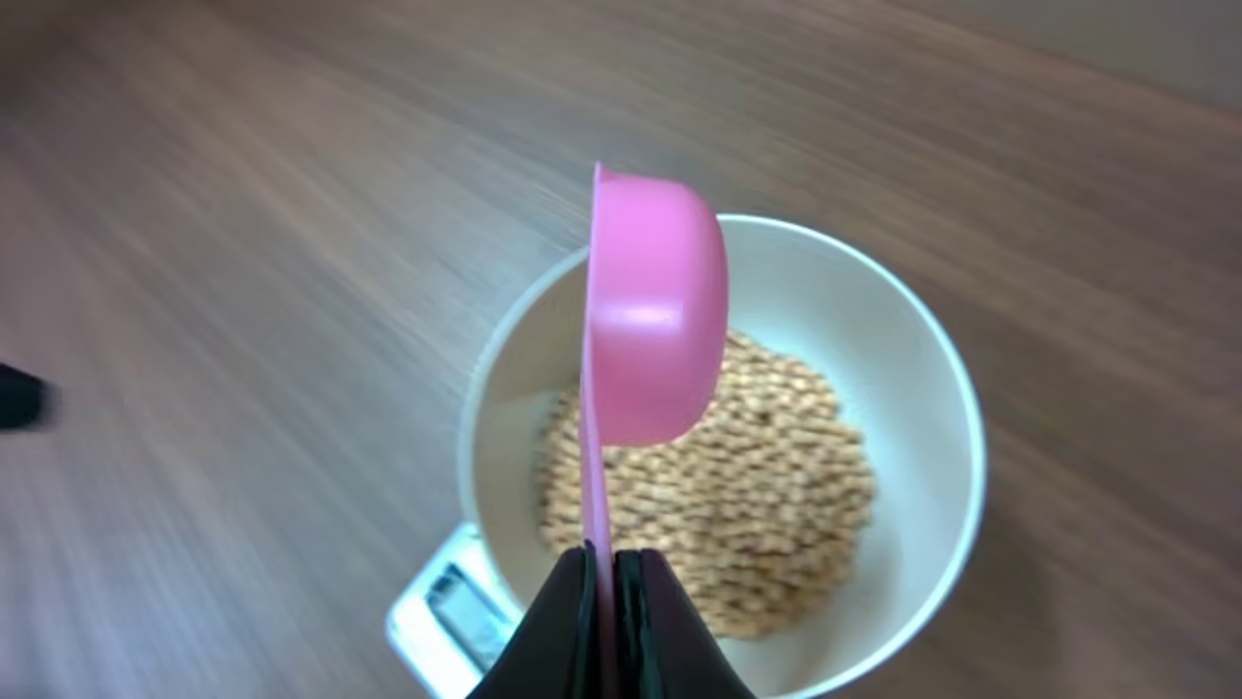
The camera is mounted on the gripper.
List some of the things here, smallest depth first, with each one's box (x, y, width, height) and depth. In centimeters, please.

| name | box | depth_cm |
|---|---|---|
| brown grain | [536, 330, 339, 309] | 23.4 |
| white bowl | [458, 216, 528, 481] | 24.5 |
| white digital kitchen scale | [386, 522, 136, 177] | 27.7 |

